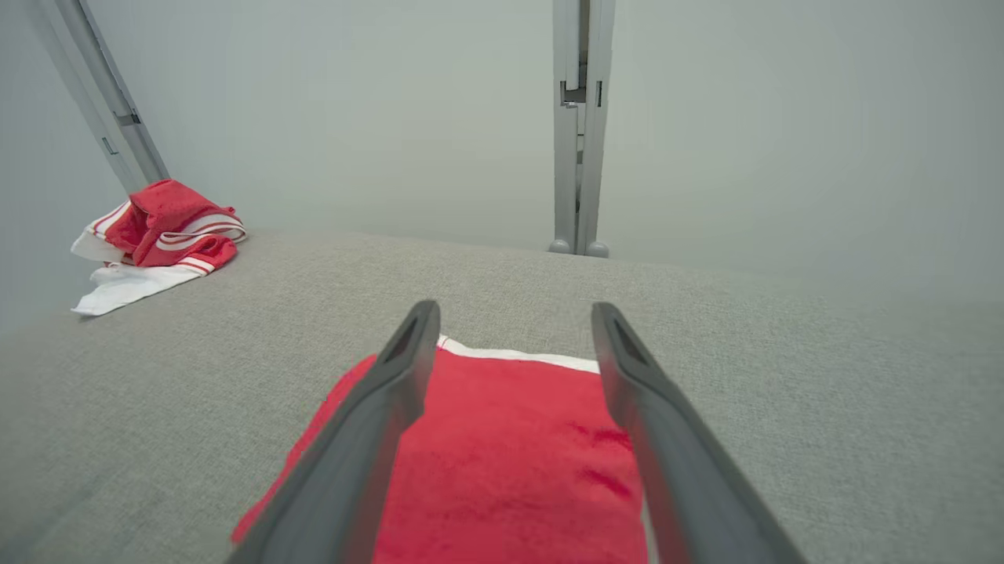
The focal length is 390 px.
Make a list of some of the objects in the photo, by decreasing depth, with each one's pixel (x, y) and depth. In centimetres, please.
- red and white cloth: [167, 234]; 41.5 cm
- red cloth: [167, 222]; 41.4 cm
- red cloth: [507, 461]; 15.9 cm

